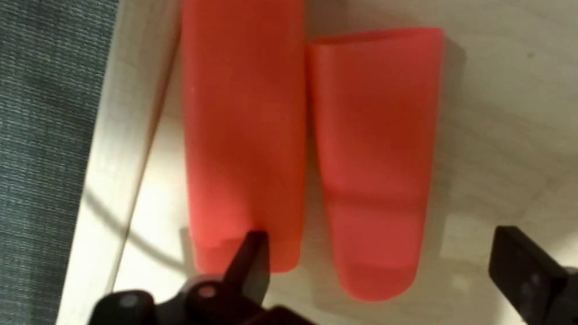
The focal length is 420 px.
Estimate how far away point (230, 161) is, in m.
0.138
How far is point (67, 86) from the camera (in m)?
0.803
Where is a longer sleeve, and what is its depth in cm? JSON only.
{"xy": [244, 124], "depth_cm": 13.3}
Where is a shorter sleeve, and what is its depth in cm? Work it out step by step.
Position in the image: (380, 159)
Opposite edges: (318, 167), (433, 162)
Span in pixels = √((433 - 318)² + (167 - 162)²) = 115 px
True span ≈ 3.9 cm
Depth = focal length × true span / span in pixels = 420 × 3.9 / 115 = 14.2 cm
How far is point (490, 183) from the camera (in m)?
0.175
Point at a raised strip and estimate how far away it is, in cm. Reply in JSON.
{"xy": [117, 154], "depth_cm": 15.3}
